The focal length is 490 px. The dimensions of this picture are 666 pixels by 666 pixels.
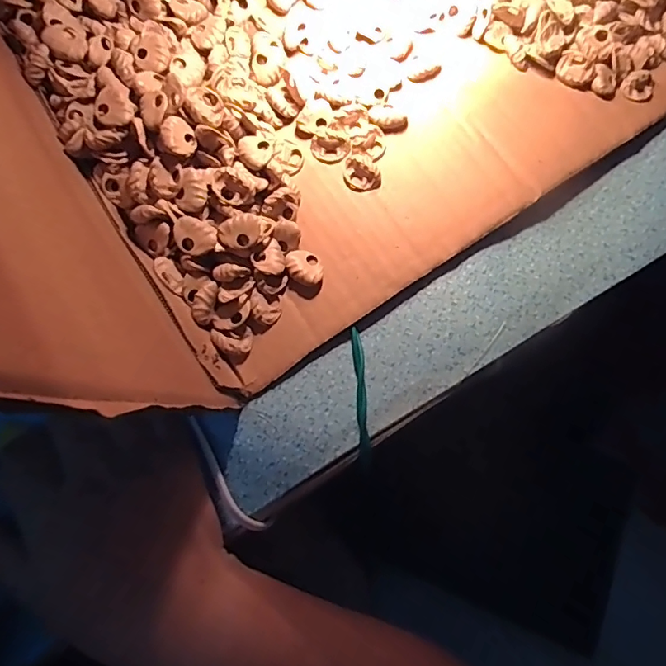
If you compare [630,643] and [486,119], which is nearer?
[486,119]

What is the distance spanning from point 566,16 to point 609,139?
0.276 feet

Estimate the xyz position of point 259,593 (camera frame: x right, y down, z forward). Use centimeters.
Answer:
(-3.6, 12.9, 26.1)

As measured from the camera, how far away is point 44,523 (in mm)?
233

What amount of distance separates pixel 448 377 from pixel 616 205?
0.159m

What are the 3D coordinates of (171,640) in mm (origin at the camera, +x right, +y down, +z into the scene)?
(-69, 133, 232)

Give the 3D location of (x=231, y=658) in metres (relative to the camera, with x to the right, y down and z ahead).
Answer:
(-0.045, 0.146, 0.239)

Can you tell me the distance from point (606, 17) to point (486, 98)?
9.8cm

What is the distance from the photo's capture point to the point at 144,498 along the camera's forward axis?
249 millimetres

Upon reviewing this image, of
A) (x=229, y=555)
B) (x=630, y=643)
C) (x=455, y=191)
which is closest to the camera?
(x=229, y=555)

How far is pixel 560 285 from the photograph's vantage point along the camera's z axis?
11.48 inches

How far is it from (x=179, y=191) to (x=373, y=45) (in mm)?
161

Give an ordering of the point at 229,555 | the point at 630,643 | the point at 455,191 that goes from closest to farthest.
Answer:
the point at 229,555 → the point at 455,191 → the point at 630,643

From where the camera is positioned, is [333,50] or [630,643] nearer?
[333,50]

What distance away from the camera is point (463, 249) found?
0.287 metres

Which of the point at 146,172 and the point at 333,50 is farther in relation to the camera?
the point at 333,50

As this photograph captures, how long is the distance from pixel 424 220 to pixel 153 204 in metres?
0.156

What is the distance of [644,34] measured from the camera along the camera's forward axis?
300mm

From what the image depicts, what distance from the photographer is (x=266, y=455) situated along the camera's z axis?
28.1 centimetres

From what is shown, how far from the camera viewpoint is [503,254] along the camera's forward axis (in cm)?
29.4

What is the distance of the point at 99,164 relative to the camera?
0.888ft

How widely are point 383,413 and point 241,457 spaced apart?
0.271ft

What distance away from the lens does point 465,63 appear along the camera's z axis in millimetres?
304
